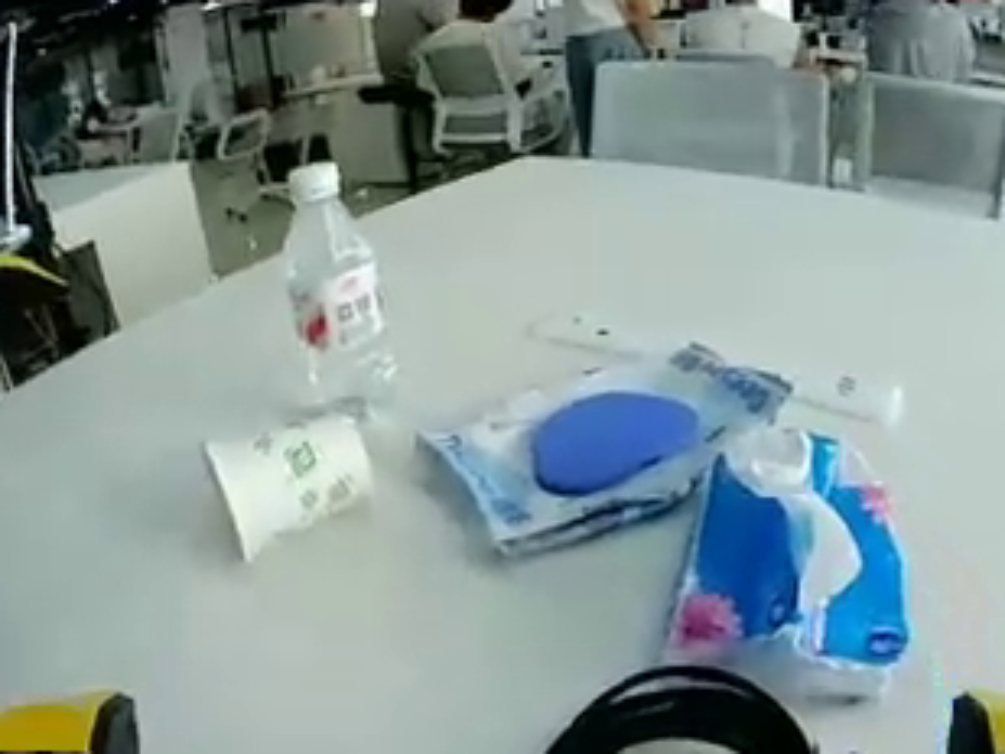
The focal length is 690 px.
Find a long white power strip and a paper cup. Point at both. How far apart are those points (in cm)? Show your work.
Long white power strip: at (853, 394), depth ≈ 45.1 cm
Paper cup: at (307, 469), depth ≈ 36.5 cm
Offset in the image plane ≈ 35.6 cm
Depth offset = 45.1 - 36.5 = 8.6 cm
Total distance = √(offset in the image plane² + depth offset²) = √(35.6² + 8.6²) = 36.6 cm
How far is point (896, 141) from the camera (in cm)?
145.5
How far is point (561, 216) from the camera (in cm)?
89.0
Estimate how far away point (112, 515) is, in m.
0.412
